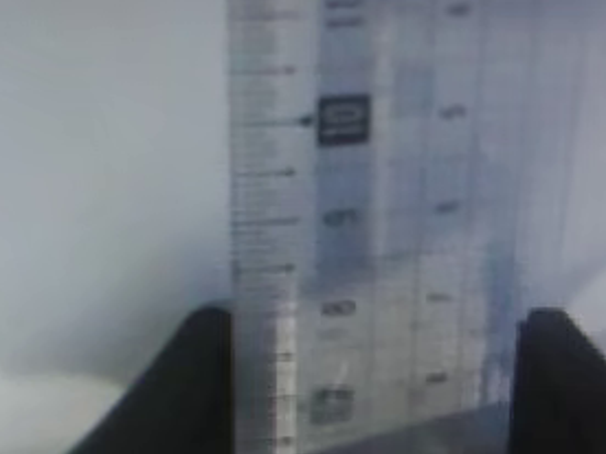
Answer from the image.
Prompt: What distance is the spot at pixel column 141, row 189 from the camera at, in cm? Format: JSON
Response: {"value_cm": 11.3}

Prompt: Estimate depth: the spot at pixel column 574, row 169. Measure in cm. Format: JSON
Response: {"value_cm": 12.2}

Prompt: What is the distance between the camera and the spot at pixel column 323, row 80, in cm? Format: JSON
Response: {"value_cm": 11.0}

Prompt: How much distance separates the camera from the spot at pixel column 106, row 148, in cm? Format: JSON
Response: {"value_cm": 11.0}

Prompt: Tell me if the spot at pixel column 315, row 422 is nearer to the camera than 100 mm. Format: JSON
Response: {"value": false}

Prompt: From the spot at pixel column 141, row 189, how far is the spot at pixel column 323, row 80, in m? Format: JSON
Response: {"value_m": 0.022}

